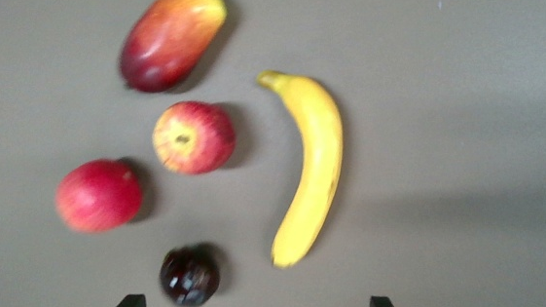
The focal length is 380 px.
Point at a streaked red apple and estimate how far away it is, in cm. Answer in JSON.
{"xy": [193, 134], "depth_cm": 33.3}
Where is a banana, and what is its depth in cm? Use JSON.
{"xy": [313, 110], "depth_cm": 33.3}
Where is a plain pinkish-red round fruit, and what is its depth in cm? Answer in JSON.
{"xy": [99, 195], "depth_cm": 36.3}
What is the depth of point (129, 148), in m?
0.42
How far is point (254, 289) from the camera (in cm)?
41.0
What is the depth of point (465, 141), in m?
0.34
